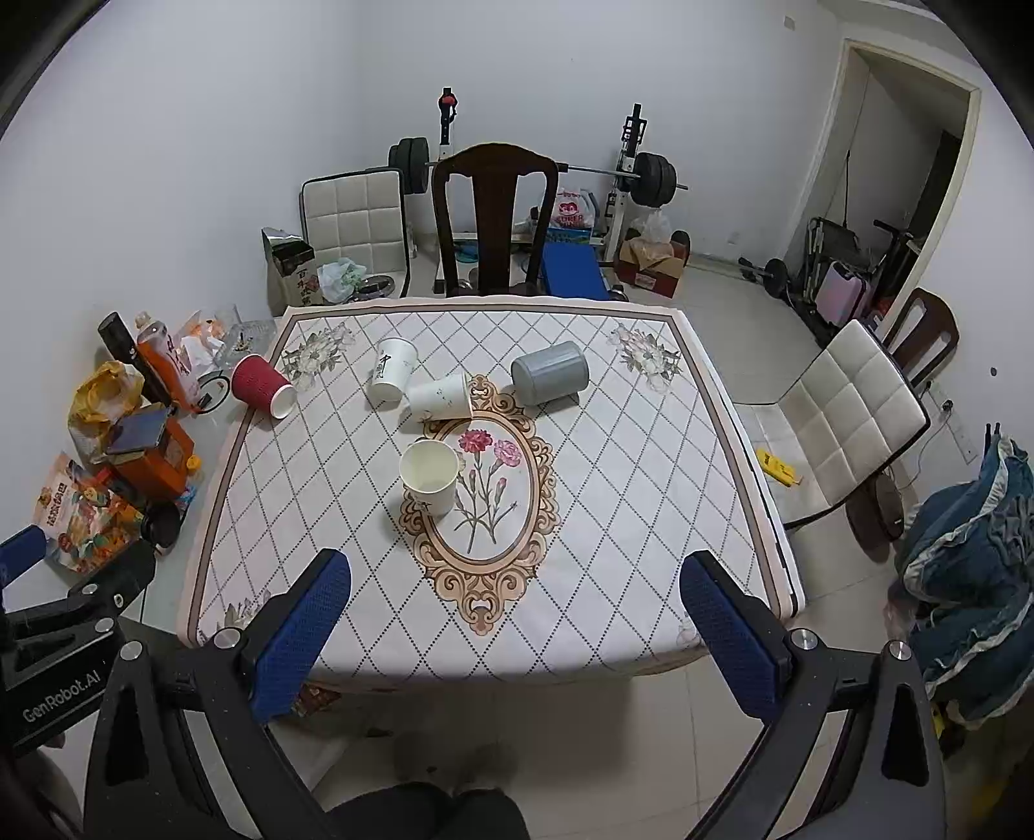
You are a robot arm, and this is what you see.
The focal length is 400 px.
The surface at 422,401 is 0.05 metres above the table.
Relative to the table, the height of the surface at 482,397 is 0.00 metres.
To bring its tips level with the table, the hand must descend 0.36 metres.
